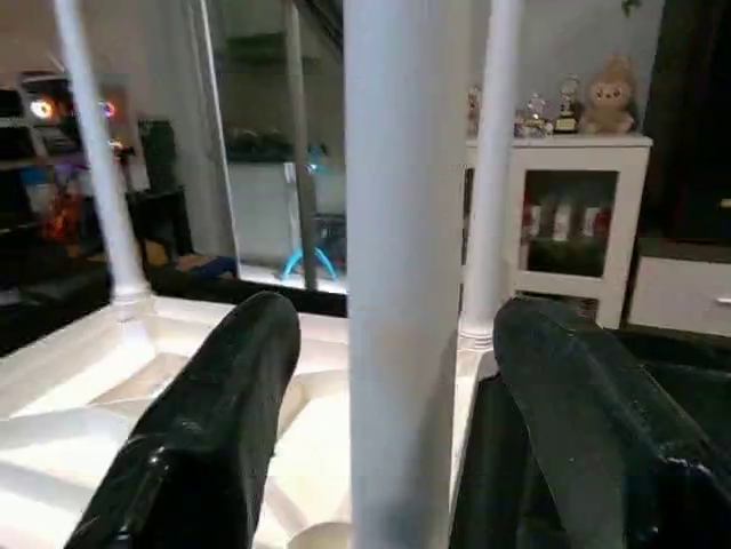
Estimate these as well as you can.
**Question:** Can you tell me which is farther away, point (x=193, y=305) or point (x=134, y=348)?
**Answer:** point (x=193, y=305)

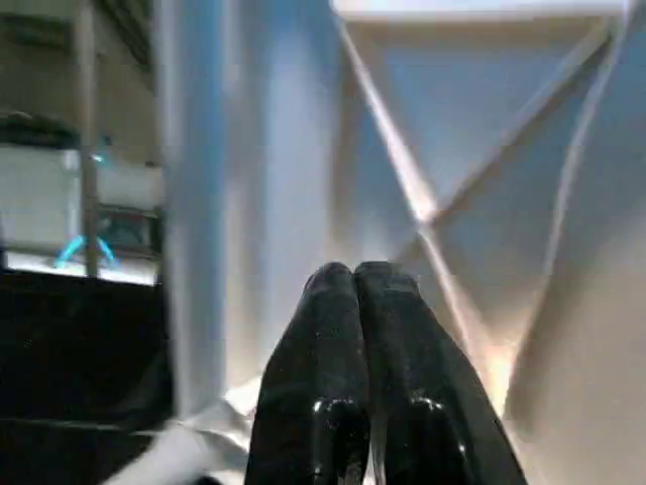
**Question:** Can you tell me which is farther away, point (x=162, y=345) or point (x=118, y=433)?
**Answer:** point (x=162, y=345)

